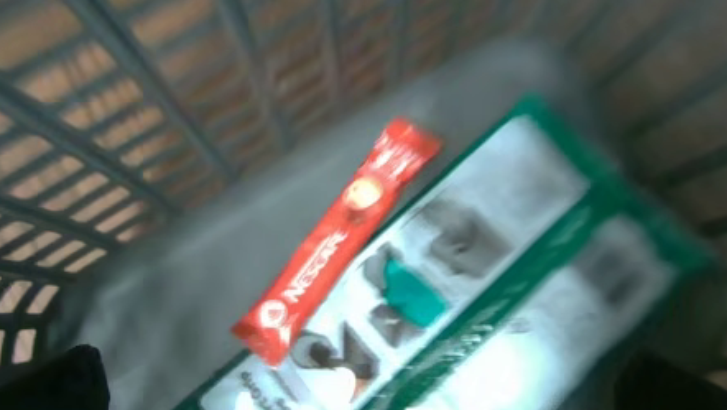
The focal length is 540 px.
Identify whether the red Nestle snack packet at column 267, row 328 is left or right of the gripper in the image.
[a] left
[b] right
[a] left
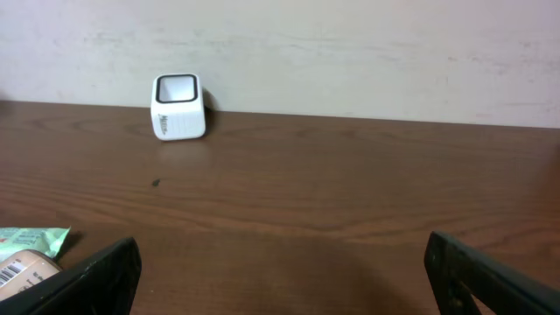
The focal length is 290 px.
Identify whether the packet at column 41, row 240 is left or right of the gripper in the image.
[a] right
[b] left
[b] left
